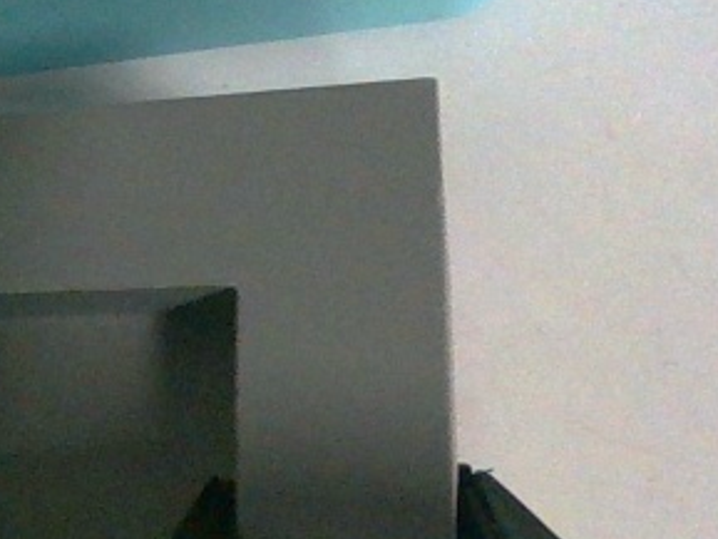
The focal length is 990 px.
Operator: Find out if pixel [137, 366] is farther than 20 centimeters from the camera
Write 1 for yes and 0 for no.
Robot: 0
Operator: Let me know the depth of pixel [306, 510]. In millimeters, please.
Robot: Approx. 93 millimeters
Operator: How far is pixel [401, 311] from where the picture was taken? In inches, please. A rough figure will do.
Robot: Approx. 4 inches
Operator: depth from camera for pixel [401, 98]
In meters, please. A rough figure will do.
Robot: Approx. 0.10 meters
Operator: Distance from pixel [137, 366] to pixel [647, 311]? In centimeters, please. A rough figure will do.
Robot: Approx. 10 centimeters
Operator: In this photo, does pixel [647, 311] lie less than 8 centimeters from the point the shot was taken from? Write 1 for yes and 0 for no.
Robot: 0
